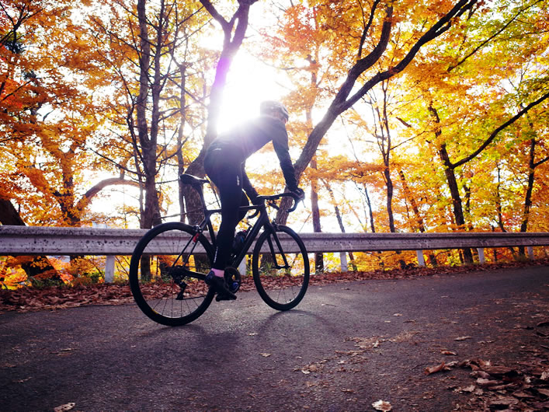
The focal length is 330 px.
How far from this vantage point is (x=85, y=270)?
12696 millimetres

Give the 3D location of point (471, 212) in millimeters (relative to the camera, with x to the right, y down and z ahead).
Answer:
(11903, 401, 19699)

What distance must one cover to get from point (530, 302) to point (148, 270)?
8569 mm

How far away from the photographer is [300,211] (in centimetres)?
2040

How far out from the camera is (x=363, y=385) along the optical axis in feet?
5.93

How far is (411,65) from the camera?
1134cm

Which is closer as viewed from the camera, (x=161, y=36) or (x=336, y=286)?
(x=336, y=286)

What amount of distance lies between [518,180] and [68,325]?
92.7 ft

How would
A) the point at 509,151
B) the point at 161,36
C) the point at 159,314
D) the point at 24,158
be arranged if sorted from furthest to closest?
1. the point at 509,151
2. the point at 24,158
3. the point at 161,36
4. the point at 159,314

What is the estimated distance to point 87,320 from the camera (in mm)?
3147

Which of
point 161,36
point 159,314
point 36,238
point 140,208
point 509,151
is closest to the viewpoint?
point 159,314

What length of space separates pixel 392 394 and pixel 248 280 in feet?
15.2

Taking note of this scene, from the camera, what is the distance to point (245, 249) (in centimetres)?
342

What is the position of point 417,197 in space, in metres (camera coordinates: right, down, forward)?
(7.89, -0.45, 18.00)

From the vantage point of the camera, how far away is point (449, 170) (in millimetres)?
15489

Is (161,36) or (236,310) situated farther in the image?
(161,36)

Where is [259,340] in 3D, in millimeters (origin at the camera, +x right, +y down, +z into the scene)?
(-118, 1077, 2597)

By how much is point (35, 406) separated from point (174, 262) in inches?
64.5

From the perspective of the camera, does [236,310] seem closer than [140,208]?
Yes

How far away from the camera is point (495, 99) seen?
49.8 feet

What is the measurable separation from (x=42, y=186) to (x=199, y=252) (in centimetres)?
1041

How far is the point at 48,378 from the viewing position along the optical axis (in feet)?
6.03

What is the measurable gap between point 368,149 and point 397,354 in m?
15.6
